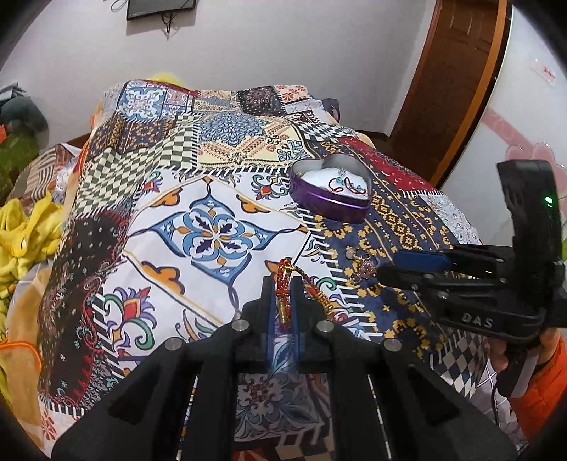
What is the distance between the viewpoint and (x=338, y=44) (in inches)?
44.46

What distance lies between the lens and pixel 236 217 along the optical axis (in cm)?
22.1

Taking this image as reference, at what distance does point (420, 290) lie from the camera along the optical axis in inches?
5.04

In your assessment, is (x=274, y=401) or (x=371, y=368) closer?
(x=371, y=368)

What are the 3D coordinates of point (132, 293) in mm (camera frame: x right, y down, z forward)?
(-102, 44, 116)

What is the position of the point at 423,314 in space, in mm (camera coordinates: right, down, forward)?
(129, 79, 160)

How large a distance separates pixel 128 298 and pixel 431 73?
7.489 feet

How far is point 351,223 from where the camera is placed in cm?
23.7

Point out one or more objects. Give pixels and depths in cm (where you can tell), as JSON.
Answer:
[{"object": "bracelet", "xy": [282, 284]}, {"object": "tin", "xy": [331, 204], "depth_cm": 22.7}]

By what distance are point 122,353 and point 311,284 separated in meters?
0.154

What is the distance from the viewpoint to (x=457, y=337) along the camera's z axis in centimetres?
13.3

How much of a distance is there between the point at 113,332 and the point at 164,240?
84 mm

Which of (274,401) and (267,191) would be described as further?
(267,191)

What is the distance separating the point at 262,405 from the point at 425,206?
30.9 centimetres

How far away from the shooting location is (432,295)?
0.113 metres

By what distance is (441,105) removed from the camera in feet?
4.149

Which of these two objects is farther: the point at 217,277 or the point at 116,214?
the point at 116,214

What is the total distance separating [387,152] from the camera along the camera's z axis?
1873 millimetres
